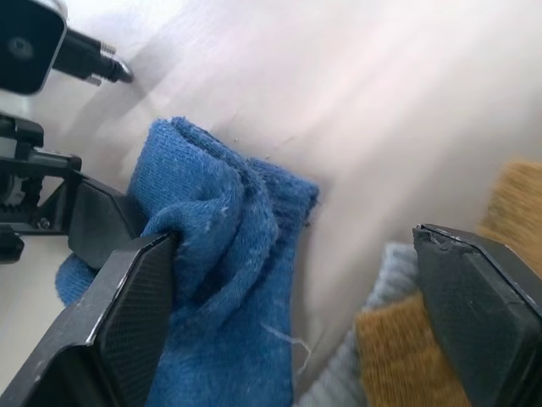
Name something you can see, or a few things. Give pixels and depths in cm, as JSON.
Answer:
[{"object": "mustard sock", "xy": [406, 357], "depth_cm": 8.6}, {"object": "blue fabric", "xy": [220, 253], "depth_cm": 9.9}]

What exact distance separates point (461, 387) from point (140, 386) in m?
0.074

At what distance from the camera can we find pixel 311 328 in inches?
4.05

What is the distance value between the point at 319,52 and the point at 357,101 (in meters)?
0.035

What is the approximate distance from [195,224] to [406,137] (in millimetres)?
82

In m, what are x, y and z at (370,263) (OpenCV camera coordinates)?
(0.033, 0.019, 0.107)

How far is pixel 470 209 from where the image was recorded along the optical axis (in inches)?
4.10

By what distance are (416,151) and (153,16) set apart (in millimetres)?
192

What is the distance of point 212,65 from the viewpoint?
17.7cm

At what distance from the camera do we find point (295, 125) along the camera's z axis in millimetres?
141

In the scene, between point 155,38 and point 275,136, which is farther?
point 155,38

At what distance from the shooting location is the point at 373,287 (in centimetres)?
10.3

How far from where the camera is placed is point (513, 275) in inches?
2.60

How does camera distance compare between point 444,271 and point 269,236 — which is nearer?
point 444,271

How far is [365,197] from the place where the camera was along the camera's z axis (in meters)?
0.118

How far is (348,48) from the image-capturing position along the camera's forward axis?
146 millimetres

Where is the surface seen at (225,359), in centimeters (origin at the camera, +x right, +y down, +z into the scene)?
(-1.2, 4.7, 10.0)

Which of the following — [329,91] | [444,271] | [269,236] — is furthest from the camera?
[329,91]
